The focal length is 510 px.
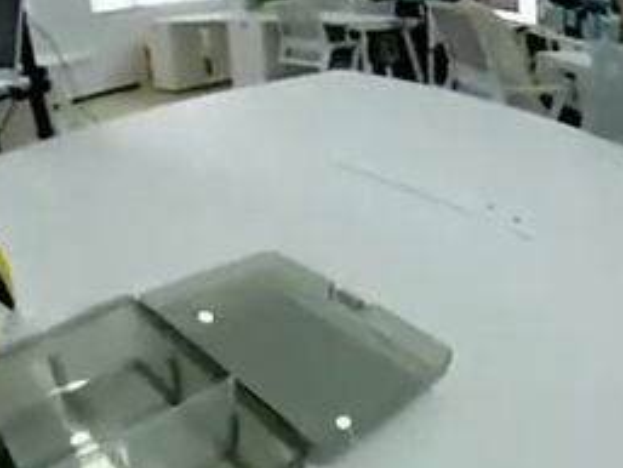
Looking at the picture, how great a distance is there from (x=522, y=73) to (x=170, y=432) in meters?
2.092

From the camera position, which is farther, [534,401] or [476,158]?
[476,158]

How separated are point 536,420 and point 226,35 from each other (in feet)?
16.459

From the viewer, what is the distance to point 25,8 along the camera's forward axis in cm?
77.5

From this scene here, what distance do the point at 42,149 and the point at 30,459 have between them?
67.2 cm

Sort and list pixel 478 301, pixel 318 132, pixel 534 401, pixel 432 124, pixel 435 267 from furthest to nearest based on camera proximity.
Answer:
1. pixel 432 124
2. pixel 318 132
3. pixel 435 267
4. pixel 478 301
5. pixel 534 401

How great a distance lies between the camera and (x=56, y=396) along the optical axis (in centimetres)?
27.3

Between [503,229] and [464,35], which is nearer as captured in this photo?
[503,229]

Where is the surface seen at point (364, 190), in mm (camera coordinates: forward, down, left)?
(587, -50, -63)

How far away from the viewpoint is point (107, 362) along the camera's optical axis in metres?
0.297

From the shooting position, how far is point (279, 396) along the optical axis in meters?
0.260

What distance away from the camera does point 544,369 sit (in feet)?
1.069

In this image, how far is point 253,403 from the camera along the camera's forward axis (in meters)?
0.231

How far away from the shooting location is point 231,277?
356mm

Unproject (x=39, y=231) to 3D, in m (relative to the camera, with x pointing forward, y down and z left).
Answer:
(0.486, -0.008, 0.283)

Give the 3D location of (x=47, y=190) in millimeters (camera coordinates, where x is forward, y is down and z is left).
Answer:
(596, -64, 334)

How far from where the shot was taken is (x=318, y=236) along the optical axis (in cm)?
48.1

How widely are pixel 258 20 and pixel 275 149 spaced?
3429 mm

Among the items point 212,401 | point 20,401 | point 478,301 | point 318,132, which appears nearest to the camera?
point 212,401

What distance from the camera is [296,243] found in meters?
0.467

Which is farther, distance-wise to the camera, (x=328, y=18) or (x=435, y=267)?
(x=328, y=18)

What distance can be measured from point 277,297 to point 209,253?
122 mm

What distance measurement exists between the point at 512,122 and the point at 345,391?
83.9cm
